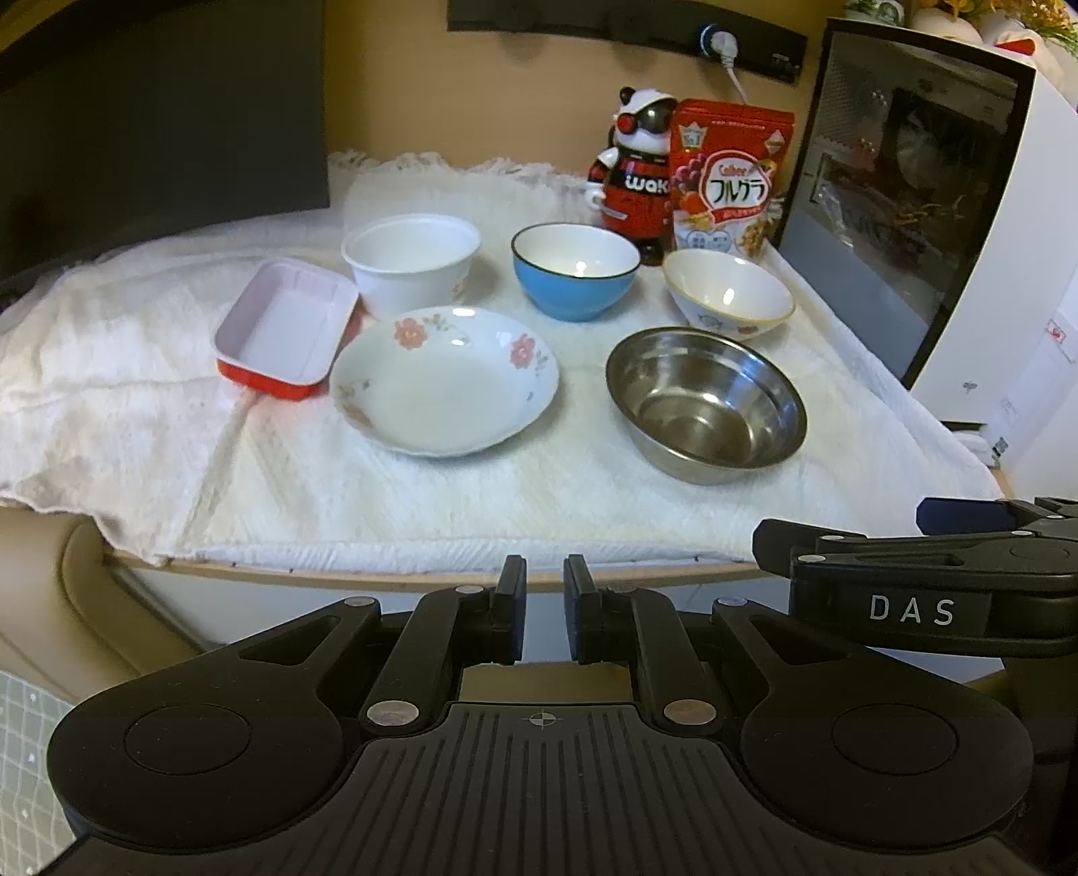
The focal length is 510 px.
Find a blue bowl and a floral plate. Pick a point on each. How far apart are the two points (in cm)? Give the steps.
Blue bowl: at (581, 278), depth ≈ 46.8 cm
Floral plate: at (432, 381), depth ≈ 44.2 cm
Difference across the image ≈ 17.0 cm
Depth difference = 46.8 - 44.2 = 2.6 cm
Total distance = √(difference across the image² + depth difference²) = √(17.0² + 2.6²) = 17.2 cm
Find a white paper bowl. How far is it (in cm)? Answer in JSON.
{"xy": [395, 275], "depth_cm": 44.4}
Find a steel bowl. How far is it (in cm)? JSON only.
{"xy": [709, 412], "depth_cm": 45.0}
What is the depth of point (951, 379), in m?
0.410
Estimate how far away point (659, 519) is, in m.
0.366
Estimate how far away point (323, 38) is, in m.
0.396
